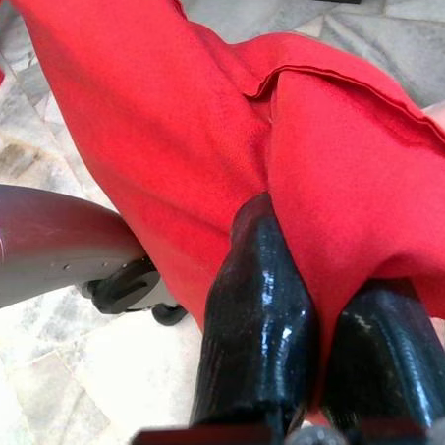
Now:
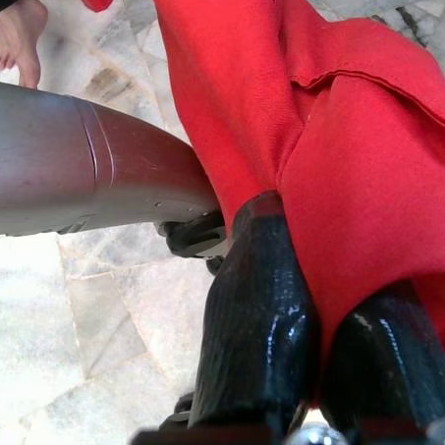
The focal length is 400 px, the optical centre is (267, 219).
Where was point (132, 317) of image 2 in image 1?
[87, 392]
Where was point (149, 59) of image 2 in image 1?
[53, 127]
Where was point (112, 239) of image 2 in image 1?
[50, 315]
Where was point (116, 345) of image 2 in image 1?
[76, 426]
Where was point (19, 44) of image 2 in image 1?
out of view
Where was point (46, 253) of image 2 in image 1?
out of view
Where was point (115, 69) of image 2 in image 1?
[19, 143]
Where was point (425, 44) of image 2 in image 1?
hidden
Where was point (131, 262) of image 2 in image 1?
[75, 334]
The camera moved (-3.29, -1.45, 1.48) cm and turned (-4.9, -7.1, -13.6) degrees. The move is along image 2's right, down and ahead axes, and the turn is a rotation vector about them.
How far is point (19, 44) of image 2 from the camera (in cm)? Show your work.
In image 1: out of view, so can't triangulate
Depth by eye ≈ 90.1 cm
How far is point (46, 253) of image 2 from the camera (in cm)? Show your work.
In image 1: out of view, so can't triangulate
Depth by eye ≈ 89.2 cm
